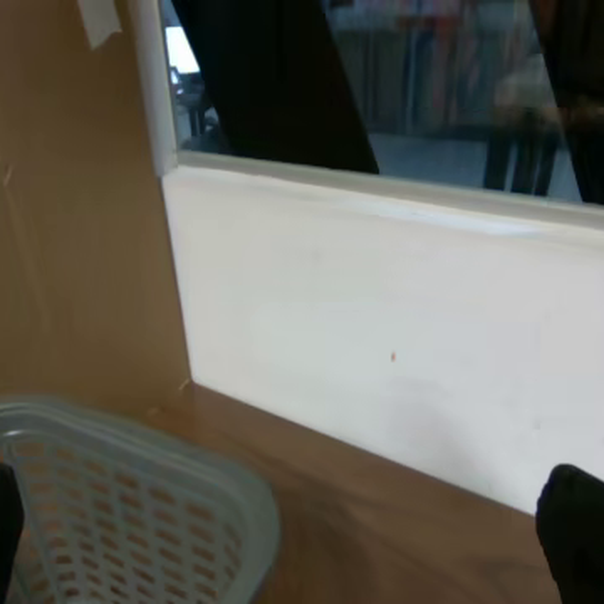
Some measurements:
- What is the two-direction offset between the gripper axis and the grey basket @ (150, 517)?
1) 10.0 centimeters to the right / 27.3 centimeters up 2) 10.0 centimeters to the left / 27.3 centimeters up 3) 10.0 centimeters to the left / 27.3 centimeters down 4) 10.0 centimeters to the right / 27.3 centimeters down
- 3
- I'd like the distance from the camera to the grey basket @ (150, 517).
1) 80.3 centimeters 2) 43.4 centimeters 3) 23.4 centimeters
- 2
